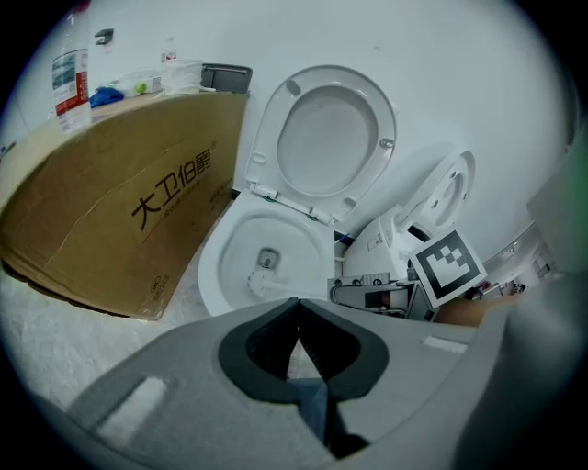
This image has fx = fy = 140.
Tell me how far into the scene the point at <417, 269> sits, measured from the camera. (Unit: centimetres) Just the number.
11.1
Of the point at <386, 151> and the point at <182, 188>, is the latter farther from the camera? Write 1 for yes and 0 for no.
1
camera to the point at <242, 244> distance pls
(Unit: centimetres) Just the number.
44.1
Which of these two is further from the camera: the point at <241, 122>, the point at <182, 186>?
point at <241, 122>
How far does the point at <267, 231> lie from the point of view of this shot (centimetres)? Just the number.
50.8
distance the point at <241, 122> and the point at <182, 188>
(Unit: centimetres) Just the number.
41.1
